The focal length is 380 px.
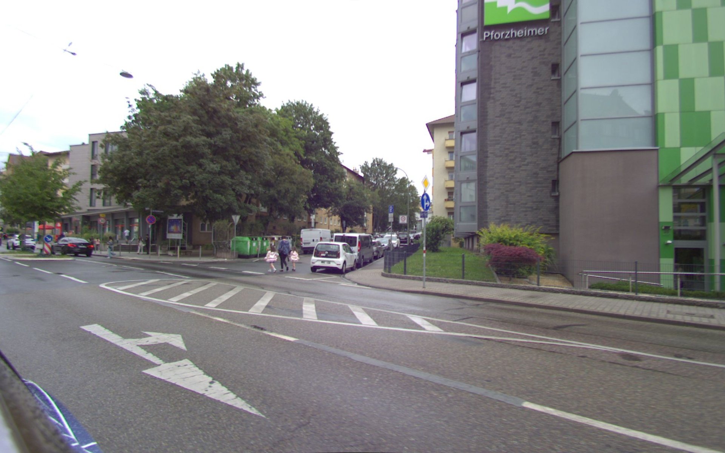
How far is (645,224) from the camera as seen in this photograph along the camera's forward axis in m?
14.3

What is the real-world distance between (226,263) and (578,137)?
21.5 meters

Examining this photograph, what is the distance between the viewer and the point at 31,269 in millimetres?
16853

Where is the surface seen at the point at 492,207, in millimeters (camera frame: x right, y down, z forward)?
(6312, -791, 17523)

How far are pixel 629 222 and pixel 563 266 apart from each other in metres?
3.11

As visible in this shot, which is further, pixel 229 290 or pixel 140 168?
pixel 140 168

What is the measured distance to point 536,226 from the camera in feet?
56.1

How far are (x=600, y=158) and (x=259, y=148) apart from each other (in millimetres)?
24939

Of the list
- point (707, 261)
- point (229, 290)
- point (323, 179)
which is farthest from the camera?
point (323, 179)

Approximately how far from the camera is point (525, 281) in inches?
546

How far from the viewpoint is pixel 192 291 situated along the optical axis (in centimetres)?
1065

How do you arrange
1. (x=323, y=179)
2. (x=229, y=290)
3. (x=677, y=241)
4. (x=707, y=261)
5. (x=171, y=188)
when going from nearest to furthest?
(x=229, y=290), (x=677, y=241), (x=707, y=261), (x=171, y=188), (x=323, y=179)

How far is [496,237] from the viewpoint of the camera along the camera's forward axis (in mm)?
14321

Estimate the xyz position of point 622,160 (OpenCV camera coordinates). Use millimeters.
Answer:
(10269, -2426, 14562)

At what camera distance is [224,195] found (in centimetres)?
2785

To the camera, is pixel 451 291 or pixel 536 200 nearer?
pixel 451 291

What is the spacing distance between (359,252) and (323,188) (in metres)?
31.7

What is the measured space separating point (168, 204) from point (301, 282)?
20.1m

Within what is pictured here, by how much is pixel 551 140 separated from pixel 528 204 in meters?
2.98

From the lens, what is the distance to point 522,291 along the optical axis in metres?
12.0

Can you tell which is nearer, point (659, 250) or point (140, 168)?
point (659, 250)

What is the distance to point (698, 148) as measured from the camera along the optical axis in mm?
13979

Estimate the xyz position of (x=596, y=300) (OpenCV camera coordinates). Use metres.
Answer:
(6.47, 1.96, 10.16)
